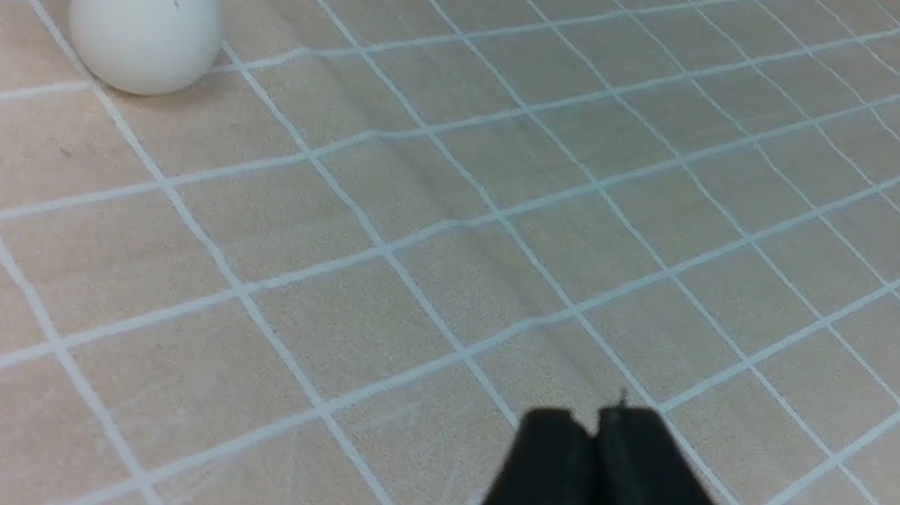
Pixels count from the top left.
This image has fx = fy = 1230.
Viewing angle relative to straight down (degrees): 50 deg
